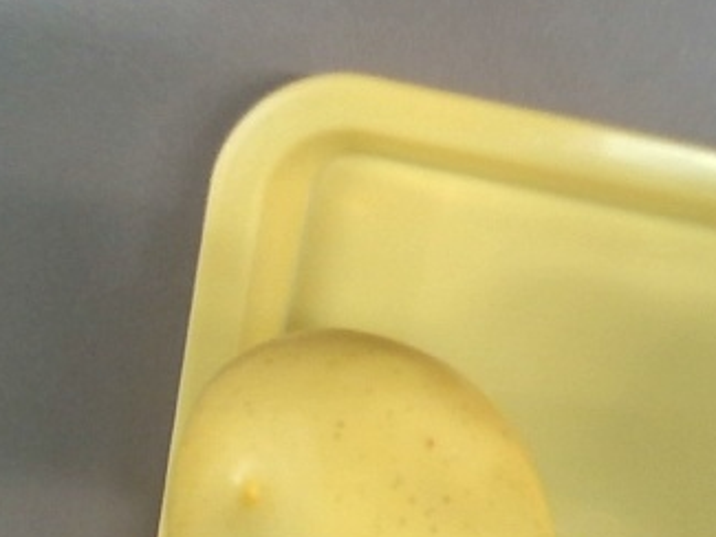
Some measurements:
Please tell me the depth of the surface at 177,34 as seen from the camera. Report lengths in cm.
Estimated at 25.5 centimetres.
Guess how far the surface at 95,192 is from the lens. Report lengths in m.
The camera is 0.270 metres from the surface at 95,192.
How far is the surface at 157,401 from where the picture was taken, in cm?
About 28.6 centimetres.
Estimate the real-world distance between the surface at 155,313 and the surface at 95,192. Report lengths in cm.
Best guess: 4.2 centimetres.
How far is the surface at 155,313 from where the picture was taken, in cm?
Approximately 27.8 centimetres.
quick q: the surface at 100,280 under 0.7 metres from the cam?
Yep
